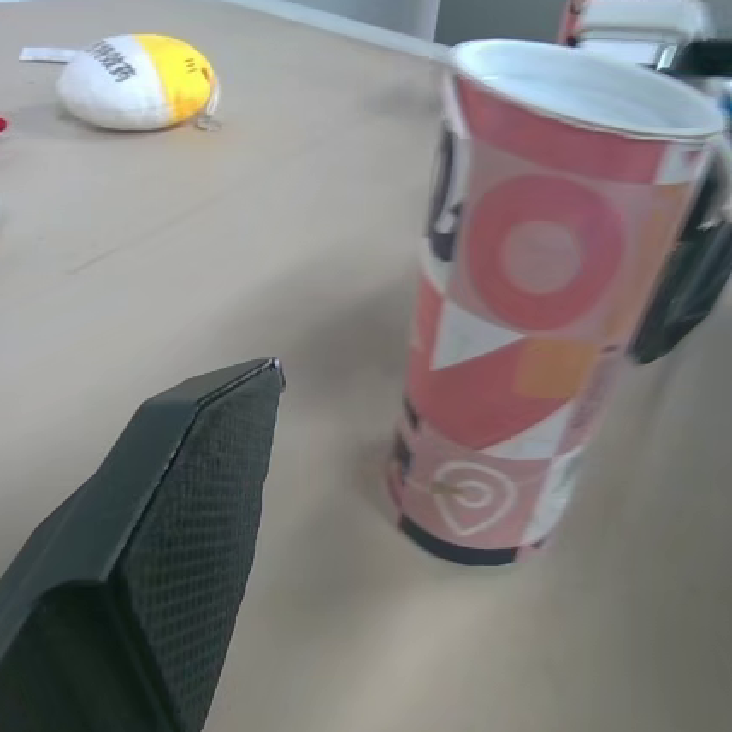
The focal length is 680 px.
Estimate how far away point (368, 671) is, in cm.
17.6
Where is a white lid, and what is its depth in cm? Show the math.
Position in the image: (614, 100)
Opposite edges: (453, 51), (724, 129)
Span in the image = √((724 - 453)² + (129 - 51)²) = 282 px
True span ≈ 6.5 cm
Depth = focal length · true span / span in the image = 680 · 6.5 / 282 = 15.7 cm
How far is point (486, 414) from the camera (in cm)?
18.1
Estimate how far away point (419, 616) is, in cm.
19.2
